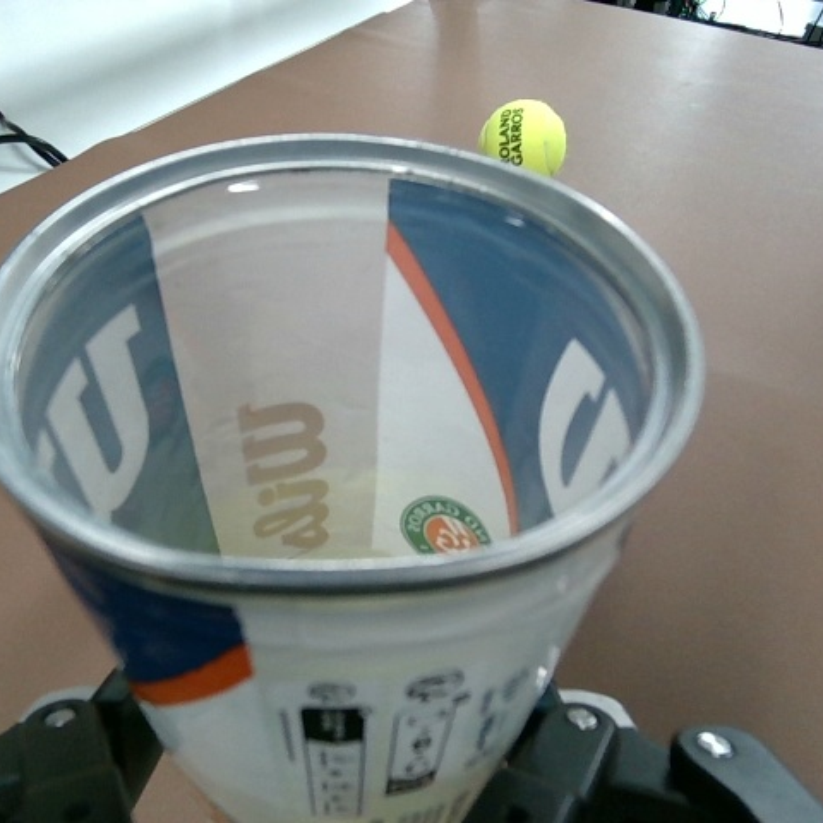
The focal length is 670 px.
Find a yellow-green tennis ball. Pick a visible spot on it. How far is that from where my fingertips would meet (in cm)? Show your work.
Where the fingertips would meet: pixel (339, 670), depth ≈ 16.4 cm
Yellow-green tennis ball: pixel (522, 136), depth ≈ 49.6 cm
Ahead = object depth - fingertip depth = 49.6 - 16.4 = 33.2 cm
Right of the fingertips ≈ 11.6 cm
Down from the fingertips ≈ -27.4 cm
Straight-line distance = sqrt(ahead^2 + right^2 + down^2) = sqrt(33.2^2 + 11.6^2 + (-27.4)^2) = 44.6 cm
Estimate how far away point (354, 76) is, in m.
0.71
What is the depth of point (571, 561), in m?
0.07
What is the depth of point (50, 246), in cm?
10.6
